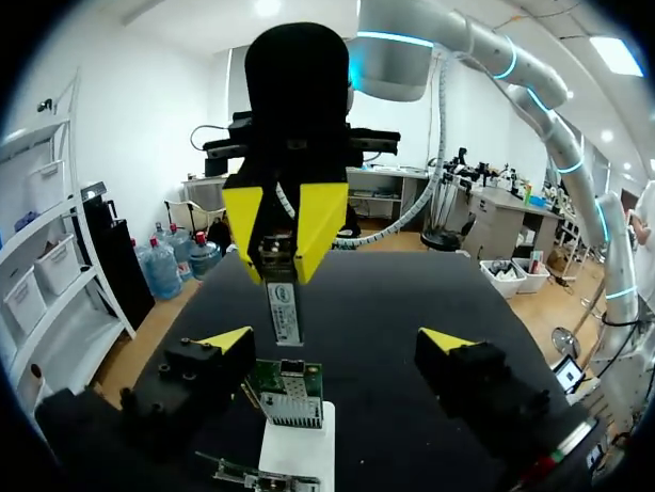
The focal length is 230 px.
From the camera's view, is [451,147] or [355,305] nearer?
[355,305]

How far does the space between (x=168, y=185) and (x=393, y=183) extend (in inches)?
103.49

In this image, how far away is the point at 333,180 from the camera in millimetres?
119

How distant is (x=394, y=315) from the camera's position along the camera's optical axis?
1.230 ft

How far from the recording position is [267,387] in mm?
147

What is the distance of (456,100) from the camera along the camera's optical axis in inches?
82.72

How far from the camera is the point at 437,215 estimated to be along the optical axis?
7.590 ft

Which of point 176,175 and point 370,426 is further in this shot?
point 176,175

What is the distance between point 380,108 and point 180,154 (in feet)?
8.06

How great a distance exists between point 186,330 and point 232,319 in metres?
0.09

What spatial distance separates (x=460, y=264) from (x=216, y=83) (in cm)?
345.6

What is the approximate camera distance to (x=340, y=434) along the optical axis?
19.0 cm

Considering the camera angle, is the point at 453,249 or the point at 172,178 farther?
the point at 172,178

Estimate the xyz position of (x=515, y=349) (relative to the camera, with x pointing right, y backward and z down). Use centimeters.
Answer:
(33.4, -26.1, 18.4)

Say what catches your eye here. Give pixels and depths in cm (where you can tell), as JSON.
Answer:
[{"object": "slim silver optical module", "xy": [288, 307]}, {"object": "green network card", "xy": [288, 384], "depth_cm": 13.5}]

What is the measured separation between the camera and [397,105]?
228.8cm

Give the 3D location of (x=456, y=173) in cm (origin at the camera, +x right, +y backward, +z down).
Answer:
(119.1, -176.6, -68.3)

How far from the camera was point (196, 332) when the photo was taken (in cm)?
32.1
